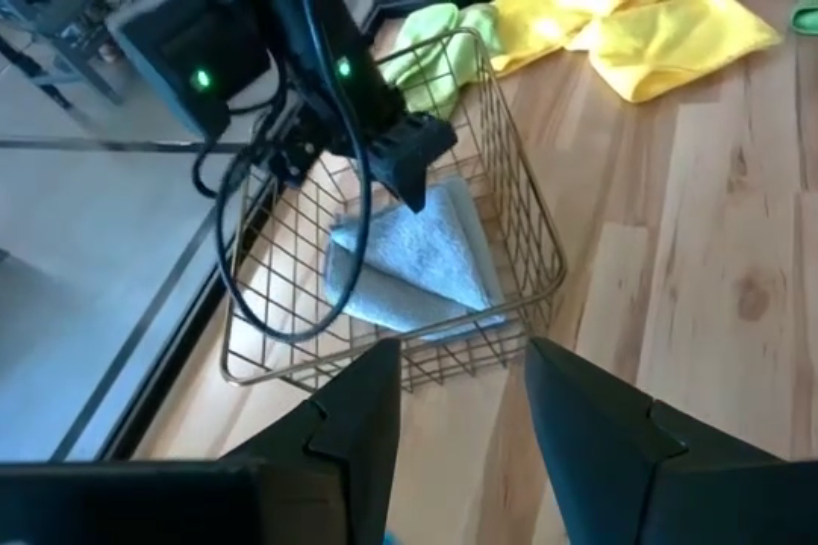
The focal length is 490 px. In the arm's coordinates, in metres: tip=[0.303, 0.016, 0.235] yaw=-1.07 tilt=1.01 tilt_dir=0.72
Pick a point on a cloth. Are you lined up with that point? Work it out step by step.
Cloth: pixel (427, 282)
Going straight down, the gripper lands at: (576, 533)
Offset right in the picture ~ -0.079 m
Offset up in the picture ~ 0.173 m
Picture right, in the arm's axes = (cos(yaw), sin(yaw)) = (cos(-1.07), sin(-1.07)) = (0.480, -0.877)
Picture up, in the arm's axes = (-sin(yaw), cos(yaw)) = (0.877, 0.480)
Move = offset right * picture right + offset up * picture up = -0.079 * (0.480, -0.877) + 0.173 * (0.877, 0.480) = (0.114, 0.152) m
Goal = tip + move = (0.303, 0.016) + (0.114, 0.152) = (0.417, 0.168) m
Length of the move = sqrt(0.114**2 + 0.152**2) = 0.190 m
Lined up (within 0.02 m)? 0.190 >= 0.02, so no
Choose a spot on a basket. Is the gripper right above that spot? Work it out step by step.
Basket: pixel (279, 267)
Going straight down, the gripper lands at: (576, 533)
Offset right in the picture ~ -0.261 m
Offset up in the picture ~ 0.265 m
Picture right, in the arm's axes = (cos(yaw), sin(yaw)) = (cos(-1.07), sin(-1.07)) = (0.480, -0.877)
Picture up, in the arm's axes = (-sin(yaw), cos(yaw)) = (0.877, 0.480)
Move = offset right * picture right + offset up * picture up = -0.261 * (0.480, -0.877) + 0.265 * (0.877, 0.480) = (0.107, 0.356) m
Goal = tip + move = (0.303, 0.016) + (0.107, 0.356) = (0.410, 0.372) m
Length of the move = sqrt(0.107**2 + 0.356**2) = 0.372 m
Lined up (within 0.02 m)? 0.372 >= 0.02, so no
